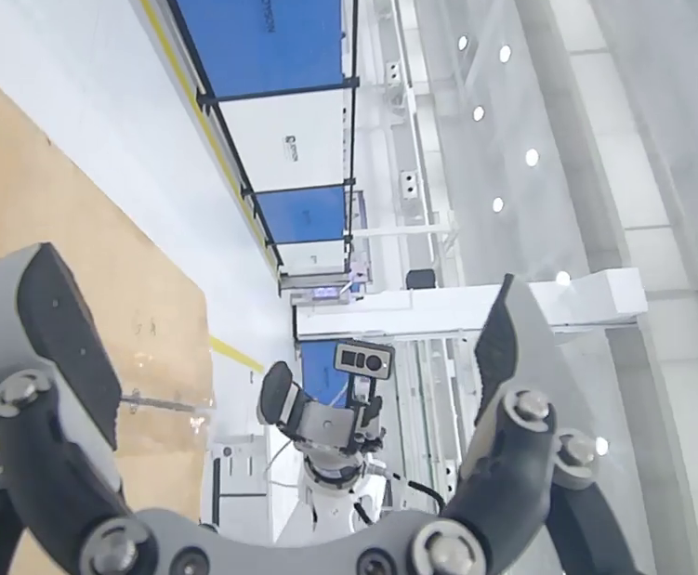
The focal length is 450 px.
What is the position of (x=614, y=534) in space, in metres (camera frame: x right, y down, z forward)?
(0.043, 0.040, 0.078)

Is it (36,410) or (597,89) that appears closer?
(36,410)

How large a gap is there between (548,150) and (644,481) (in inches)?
166.09

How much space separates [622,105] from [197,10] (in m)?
5.215

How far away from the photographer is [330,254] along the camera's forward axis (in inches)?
233.74

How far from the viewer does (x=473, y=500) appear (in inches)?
2.91

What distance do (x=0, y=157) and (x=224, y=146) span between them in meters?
3.761

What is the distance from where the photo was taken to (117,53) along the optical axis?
1803 millimetres

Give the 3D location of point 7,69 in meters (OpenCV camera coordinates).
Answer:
(-1.008, -0.648, 1.126)

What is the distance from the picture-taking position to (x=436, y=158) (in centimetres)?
714.0

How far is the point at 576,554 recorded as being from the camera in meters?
0.079

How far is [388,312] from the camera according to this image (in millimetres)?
6427

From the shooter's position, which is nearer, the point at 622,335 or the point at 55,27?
the point at 55,27

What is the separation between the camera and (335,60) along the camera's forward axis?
2853 millimetres

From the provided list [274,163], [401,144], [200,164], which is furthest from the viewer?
[401,144]

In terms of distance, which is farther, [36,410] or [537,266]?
[537,266]

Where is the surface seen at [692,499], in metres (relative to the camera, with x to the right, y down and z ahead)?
(3.621, 2.246, 5.085)

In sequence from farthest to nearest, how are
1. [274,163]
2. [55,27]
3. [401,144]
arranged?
[401,144] → [274,163] → [55,27]

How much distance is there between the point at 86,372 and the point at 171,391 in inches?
10.68

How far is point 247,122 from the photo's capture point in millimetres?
3332

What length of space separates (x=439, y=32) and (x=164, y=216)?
660.3 centimetres

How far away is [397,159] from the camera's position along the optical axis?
23.036 ft

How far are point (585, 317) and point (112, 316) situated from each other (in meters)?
6.339
